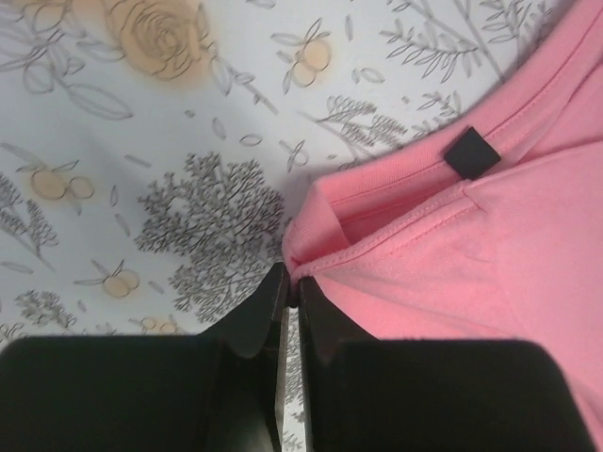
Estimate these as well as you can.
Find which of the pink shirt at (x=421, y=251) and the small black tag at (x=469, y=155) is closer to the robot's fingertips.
the pink shirt
